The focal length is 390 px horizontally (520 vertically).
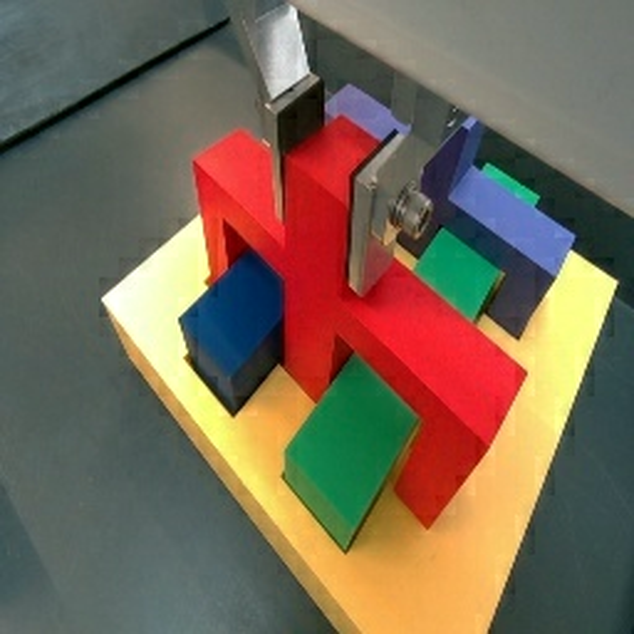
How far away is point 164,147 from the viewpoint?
1.210 ft

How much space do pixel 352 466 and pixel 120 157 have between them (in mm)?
322

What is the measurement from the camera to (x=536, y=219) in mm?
209

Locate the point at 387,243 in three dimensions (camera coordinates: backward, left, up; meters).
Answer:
(-0.120, -0.024, 0.017)

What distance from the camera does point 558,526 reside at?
0.232 m

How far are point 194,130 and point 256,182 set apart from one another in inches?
9.74

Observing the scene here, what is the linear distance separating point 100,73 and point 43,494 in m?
0.322

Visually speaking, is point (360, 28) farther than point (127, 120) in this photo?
No

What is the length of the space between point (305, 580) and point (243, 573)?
0.136ft

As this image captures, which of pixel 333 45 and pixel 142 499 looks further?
pixel 333 45

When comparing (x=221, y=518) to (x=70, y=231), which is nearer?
(x=221, y=518)

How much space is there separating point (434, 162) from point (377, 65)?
0.686ft

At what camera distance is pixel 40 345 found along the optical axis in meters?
0.269

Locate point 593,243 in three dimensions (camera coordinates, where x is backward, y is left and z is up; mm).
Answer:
(-311, -230, 44)

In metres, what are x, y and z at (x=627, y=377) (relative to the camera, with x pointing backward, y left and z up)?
(-0.281, -0.233, -0.034)

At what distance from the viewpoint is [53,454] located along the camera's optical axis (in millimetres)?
236

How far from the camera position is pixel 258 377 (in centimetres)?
19.9

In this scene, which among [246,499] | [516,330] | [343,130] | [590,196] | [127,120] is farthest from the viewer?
[127,120]

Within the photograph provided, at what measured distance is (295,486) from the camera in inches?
6.85

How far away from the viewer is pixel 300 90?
0.125 m

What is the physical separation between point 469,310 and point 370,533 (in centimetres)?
9.7

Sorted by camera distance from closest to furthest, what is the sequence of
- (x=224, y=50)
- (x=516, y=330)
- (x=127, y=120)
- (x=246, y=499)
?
1. (x=246, y=499)
2. (x=516, y=330)
3. (x=127, y=120)
4. (x=224, y=50)

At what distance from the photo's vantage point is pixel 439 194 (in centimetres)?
21.7
